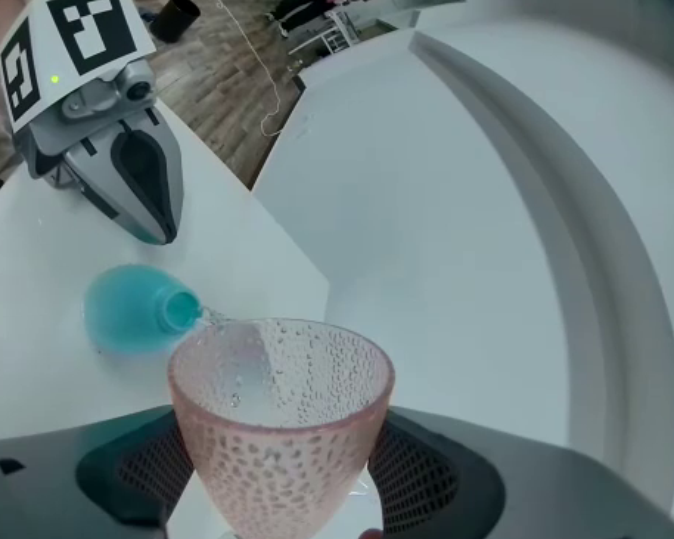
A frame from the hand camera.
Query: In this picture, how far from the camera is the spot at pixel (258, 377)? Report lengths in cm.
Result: Approximately 9.5 cm.
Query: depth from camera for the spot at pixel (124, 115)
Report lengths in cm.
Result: Approximately 10.1 cm.
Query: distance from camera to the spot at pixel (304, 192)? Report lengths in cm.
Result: Approximately 109.2 cm.
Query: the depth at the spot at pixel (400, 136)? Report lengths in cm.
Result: Approximately 105.2 cm.
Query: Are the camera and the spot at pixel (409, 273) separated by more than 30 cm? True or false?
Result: True.
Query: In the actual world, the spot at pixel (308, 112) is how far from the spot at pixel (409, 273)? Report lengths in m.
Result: Approximately 1.972 m.
